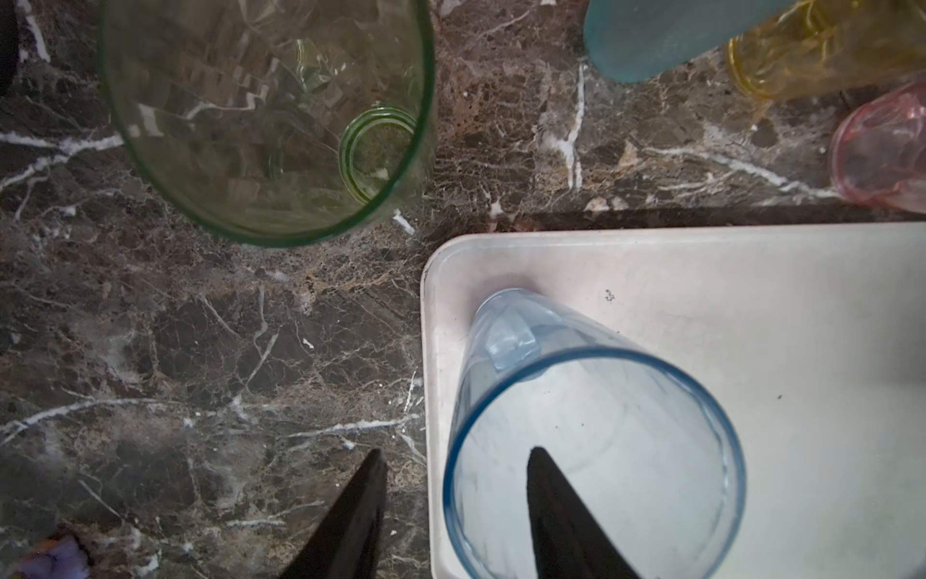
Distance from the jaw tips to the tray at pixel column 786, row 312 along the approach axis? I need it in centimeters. Around 12.4 centimeters.
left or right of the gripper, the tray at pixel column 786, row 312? Right.
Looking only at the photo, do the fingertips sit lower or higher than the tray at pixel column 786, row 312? Lower.
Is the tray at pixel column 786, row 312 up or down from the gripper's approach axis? Down.
